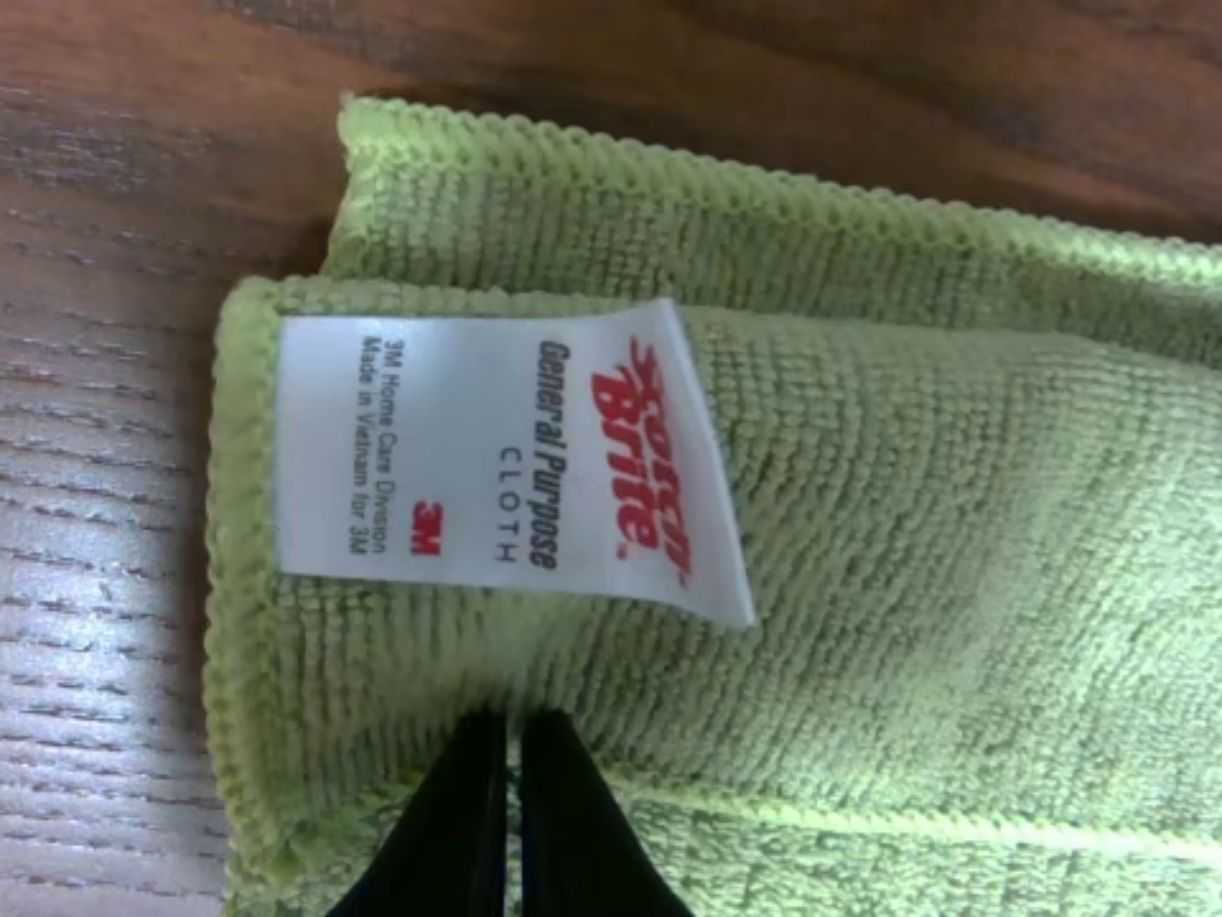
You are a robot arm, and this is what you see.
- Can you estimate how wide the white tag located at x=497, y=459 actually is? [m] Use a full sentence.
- Measured across, the white tag located at x=497, y=459 comes to 0.026 metres.
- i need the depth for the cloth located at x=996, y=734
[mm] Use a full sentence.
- Relative to the camera, the cloth located at x=996, y=734 sits at a depth of 98 millimetres.
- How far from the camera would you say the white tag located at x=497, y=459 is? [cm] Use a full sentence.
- The camera sees the white tag located at x=497, y=459 at a depth of 8.0 centimetres.
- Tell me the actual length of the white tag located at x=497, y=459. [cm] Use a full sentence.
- The actual length of the white tag located at x=497, y=459 is close to 4.4 centimetres.
